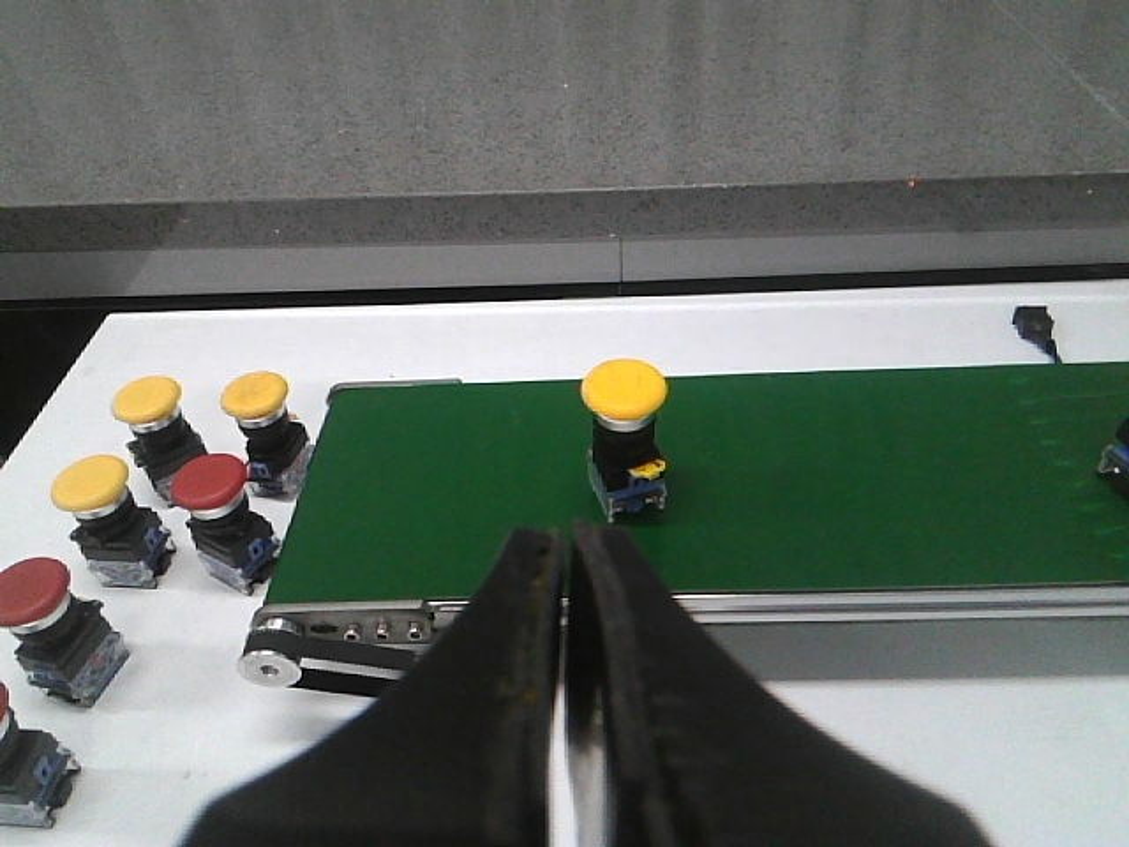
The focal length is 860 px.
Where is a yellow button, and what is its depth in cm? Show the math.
Pixel: (625, 389)
Opposite edges: (583, 389), (665, 389)
Span in the image = 665 − 583 = 82 px
Real span ≈ 3.8 cm
Distance from the camera = focal length × real span ÷ span in the image = 860 × 3.8 ÷ 82 = 39.9 cm
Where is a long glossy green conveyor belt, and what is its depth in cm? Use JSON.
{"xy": [859, 480], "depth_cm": 43.3}
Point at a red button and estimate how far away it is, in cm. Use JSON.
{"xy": [32, 586], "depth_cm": 40.2}
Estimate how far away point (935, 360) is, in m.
0.600
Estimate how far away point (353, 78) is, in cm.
79.3
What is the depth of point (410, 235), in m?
0.652
